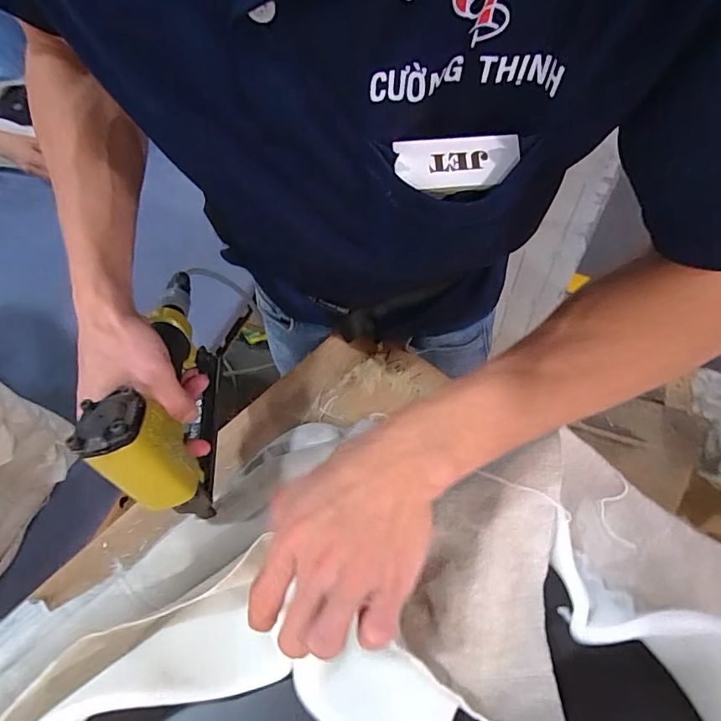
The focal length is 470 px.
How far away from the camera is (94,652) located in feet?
1.11

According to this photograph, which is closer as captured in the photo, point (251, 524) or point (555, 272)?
point (251, 524)

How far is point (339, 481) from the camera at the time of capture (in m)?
0.28

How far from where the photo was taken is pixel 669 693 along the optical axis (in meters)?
0.33

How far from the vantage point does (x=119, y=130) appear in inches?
14.65

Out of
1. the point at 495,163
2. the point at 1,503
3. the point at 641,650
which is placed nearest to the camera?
the point at 495,163

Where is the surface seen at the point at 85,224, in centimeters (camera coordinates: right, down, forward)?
(-20.3, -10.1, 34.6)

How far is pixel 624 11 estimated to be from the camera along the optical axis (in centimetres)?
16.4

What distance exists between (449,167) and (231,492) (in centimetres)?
33.3

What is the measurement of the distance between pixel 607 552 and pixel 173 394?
1.164 feet

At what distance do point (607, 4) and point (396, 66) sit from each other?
0.251ft

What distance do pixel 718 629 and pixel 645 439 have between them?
3.605ft

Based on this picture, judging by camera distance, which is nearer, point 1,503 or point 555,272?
point 1,503

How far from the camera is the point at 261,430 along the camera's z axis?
0.54 metres

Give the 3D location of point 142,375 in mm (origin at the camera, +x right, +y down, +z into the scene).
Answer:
(-156, 11, 336)

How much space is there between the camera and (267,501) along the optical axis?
1.345ft

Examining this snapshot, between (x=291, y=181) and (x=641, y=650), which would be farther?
(x=641, y=650)

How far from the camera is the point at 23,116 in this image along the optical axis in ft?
4.34

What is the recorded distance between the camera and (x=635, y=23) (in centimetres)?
16.5

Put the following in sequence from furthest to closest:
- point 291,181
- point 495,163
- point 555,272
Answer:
1. point 555,272
2. point 291,181
3. point 495,163

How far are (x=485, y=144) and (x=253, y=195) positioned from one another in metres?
0.17

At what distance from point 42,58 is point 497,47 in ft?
1.13

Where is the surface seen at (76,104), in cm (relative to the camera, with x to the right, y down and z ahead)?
(-21.2, -19.1, 34.9)
